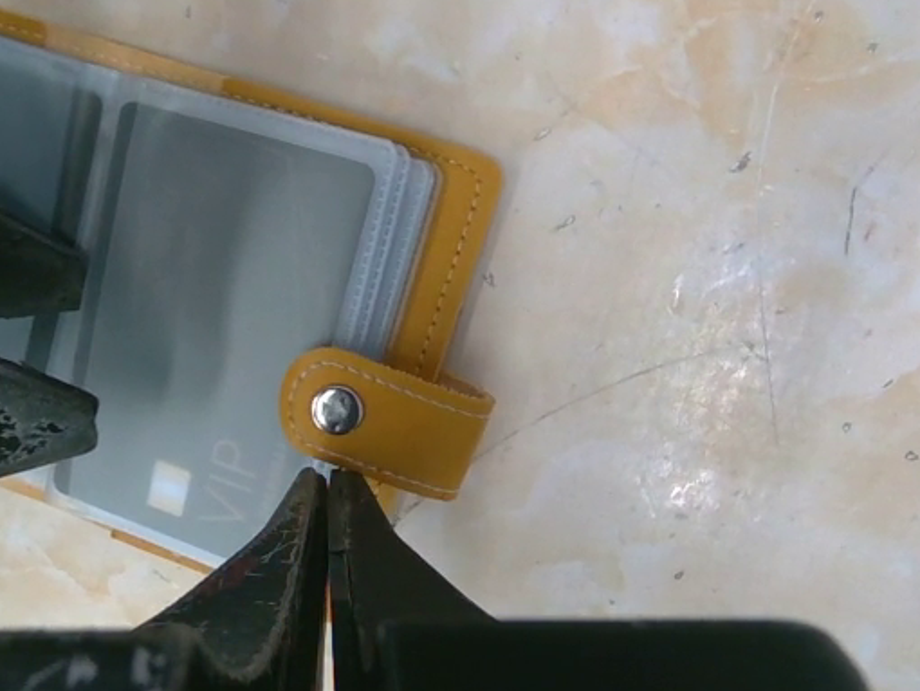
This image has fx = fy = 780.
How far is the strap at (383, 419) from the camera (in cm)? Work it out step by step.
Physical size ≈ 3.8 cm
Edge pixels: (281, 387), (475, 449)
Apparent size = √((475 − 281)² + (449 − 387)²) = 204 px
Depth = focal length × physical size ÷ apparent size = 780 × 3.8 ÷ 204 = 14.5 cm
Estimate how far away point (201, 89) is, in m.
0.158
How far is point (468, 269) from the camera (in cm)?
15.6
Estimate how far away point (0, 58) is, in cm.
15.9
